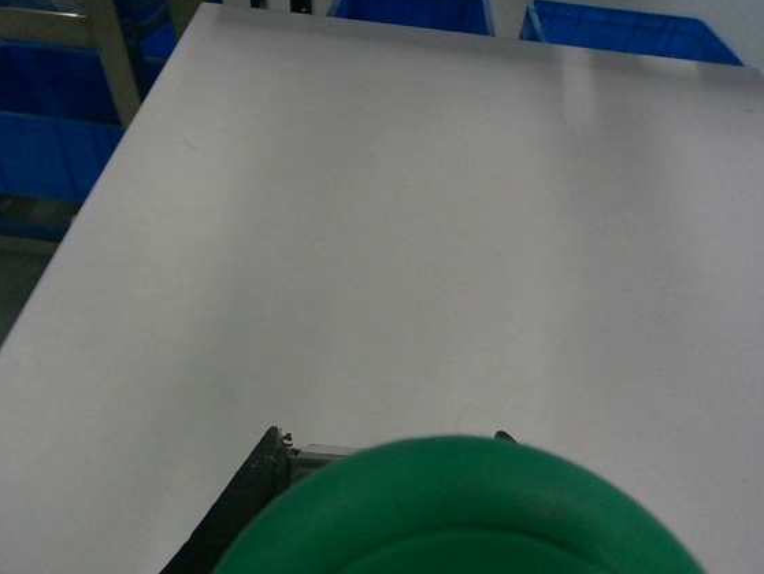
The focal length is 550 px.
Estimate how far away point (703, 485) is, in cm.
26.7
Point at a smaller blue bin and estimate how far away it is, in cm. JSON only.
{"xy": [552, 22], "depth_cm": 130.0}
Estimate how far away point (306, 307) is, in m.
0.32
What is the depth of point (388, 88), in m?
0.45
